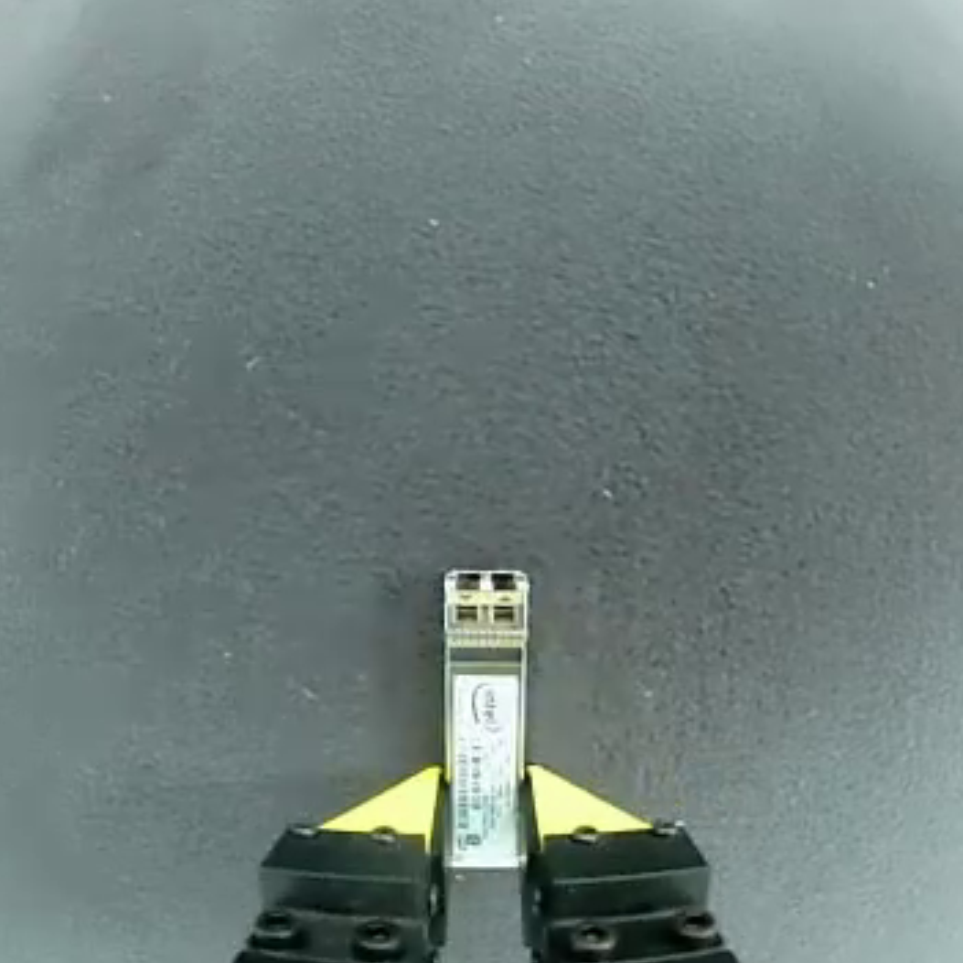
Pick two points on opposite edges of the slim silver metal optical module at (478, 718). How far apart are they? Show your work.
Real size ~ 1.4 cm
Opposite edges: (445, 718), (522, 718)
Apparent size = 522 - 445 = 77 px
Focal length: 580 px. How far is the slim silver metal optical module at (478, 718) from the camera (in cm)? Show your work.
Distance = focal length * real size / apparent size = 580 * 1.4 / 77 = 10.5 cm
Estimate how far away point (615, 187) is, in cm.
10.4
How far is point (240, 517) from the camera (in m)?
0.103
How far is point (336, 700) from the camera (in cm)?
10.2
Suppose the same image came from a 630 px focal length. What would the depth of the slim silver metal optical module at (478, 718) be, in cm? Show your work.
Distance = focal length * real size / apparent size = 630 * 1.4 / 77 = 11.5 cm
